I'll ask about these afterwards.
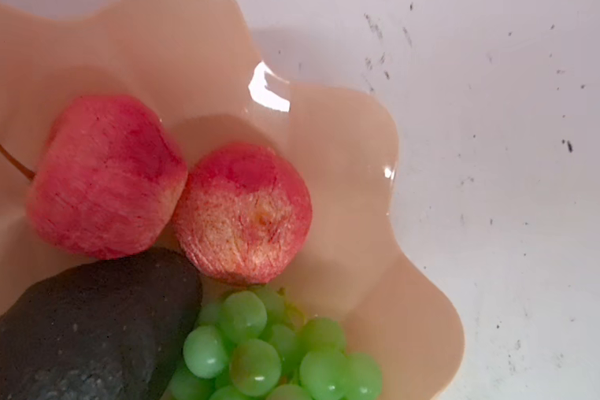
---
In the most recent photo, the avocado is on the left.
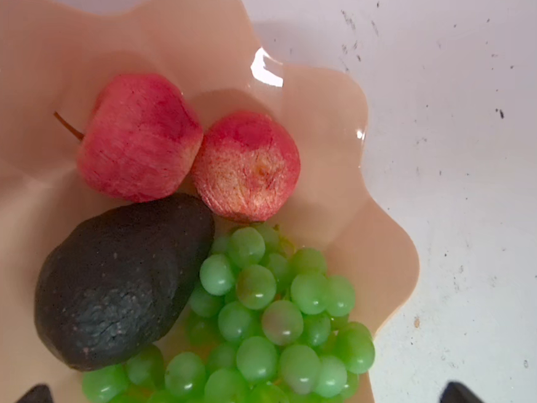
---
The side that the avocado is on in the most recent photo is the left.
